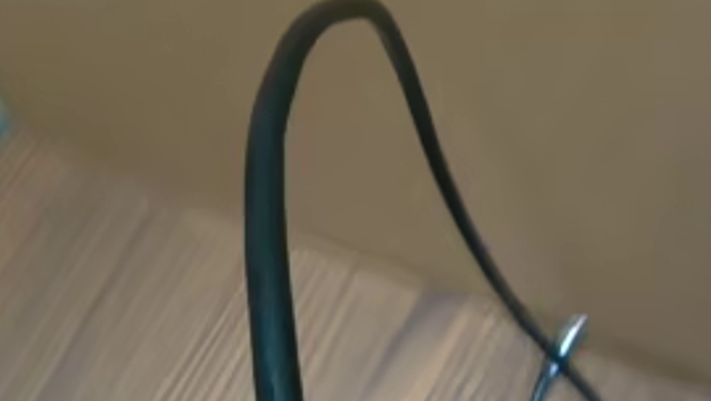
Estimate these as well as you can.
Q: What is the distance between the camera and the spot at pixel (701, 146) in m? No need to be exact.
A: About 0.32 m
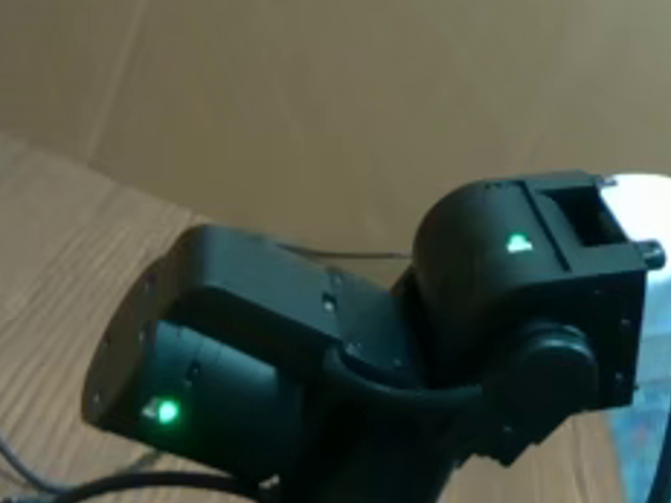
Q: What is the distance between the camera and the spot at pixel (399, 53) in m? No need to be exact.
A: About 0.91 m
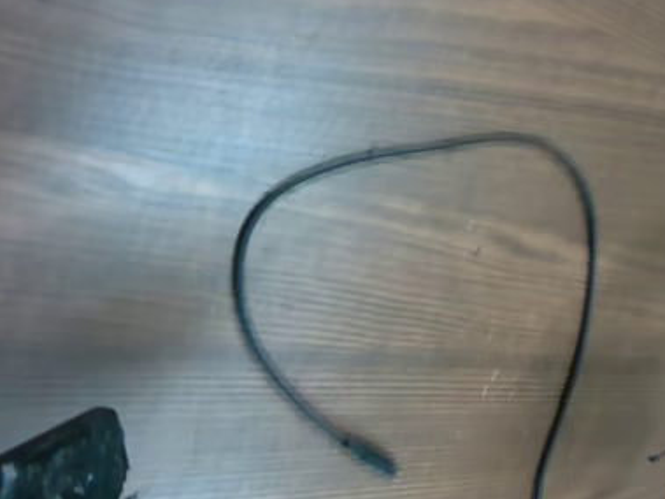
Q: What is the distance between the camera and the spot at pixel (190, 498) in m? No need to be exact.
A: About 0.25 m
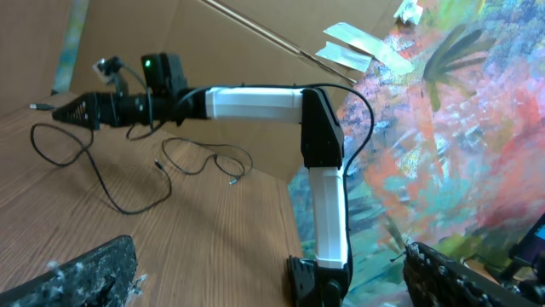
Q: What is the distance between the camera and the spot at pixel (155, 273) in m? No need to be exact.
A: About 0.51 m
